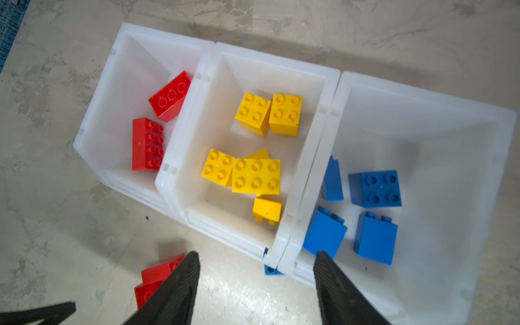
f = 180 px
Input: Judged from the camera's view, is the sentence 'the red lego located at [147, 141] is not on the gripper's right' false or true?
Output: true
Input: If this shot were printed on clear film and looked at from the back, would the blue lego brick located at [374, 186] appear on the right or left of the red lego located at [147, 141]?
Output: left
